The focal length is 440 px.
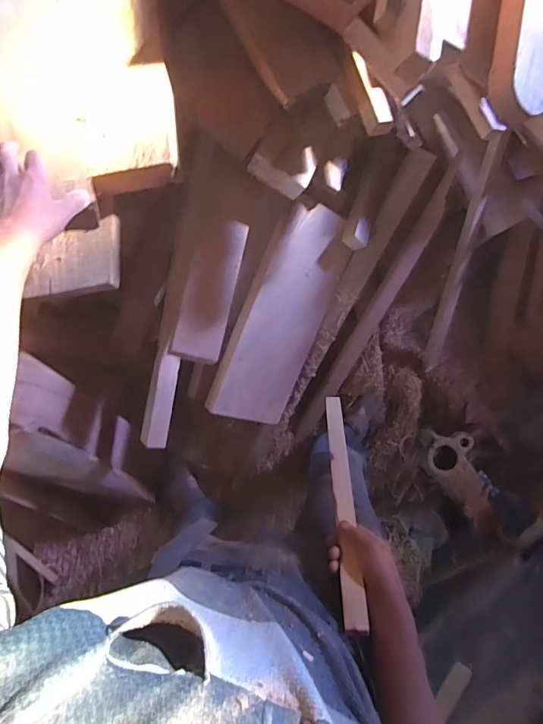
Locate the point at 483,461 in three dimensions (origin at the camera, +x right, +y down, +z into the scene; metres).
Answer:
(0.553, 0.260, 1.150)

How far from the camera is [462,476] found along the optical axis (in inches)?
37.46

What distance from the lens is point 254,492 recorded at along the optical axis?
4.271 feet

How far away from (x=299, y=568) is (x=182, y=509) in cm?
74.0

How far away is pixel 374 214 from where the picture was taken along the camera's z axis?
1.04 metres

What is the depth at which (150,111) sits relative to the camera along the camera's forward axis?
71.8 cm

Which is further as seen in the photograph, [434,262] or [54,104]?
[434,262]

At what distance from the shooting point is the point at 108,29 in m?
0.72

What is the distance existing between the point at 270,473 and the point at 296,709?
98.6 cm

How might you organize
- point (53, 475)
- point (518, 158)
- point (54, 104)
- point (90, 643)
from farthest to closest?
point (518, 158)
point (53, 475)
point (54, 104)
point (90, 643)

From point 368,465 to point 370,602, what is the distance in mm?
723

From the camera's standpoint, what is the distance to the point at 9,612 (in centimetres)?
28.2

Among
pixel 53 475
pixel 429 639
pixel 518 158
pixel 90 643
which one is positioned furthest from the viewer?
pixel 518 158

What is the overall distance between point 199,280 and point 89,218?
242 mm

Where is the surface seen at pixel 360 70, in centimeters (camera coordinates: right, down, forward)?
(16.7, -54.7, 82.6)

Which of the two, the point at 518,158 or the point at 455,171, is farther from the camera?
the point at 518,158

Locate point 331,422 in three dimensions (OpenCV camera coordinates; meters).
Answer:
(0.122, 0.122, 0.891)

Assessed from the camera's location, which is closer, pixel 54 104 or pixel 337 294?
pixel 54 104

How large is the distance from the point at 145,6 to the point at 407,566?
1288 mm

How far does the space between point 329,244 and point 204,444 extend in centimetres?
66.5

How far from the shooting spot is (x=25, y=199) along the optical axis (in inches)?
20.29

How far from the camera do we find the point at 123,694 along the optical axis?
0.27 m

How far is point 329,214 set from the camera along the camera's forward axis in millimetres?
996
